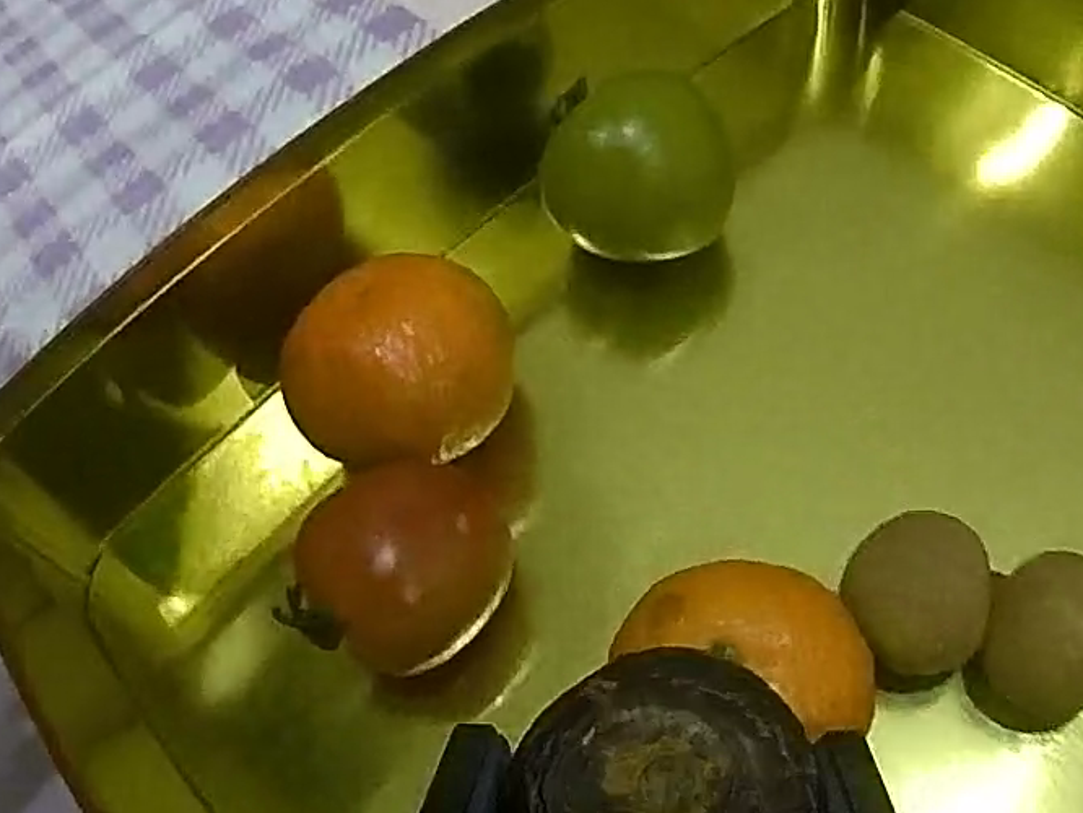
Q: A bar sliding in from the right side of the image would reach which one last, the red tomato at 408,550 or the dark brown fruit at 662,807?
(a) the dark brown fruit (b) the red tomato
A: b
Q: If the camera image were flipped horizontally, on which side of the green fruit at 635,169 would the red tomato at 408,550 appear, right or left?
(a) right (b) left
A: a
Q: The gold tray at 1069,264 would linger in the frame longest under a pan in which direction, left or right?
(a) right (b) left
A: a
Q: Towing the green fruit at 635,169 and the dark brown fruit at 662,807 away from the lens together, is the green fruit at 635,169 the trailing one?
(a) yes (b) no
A: b
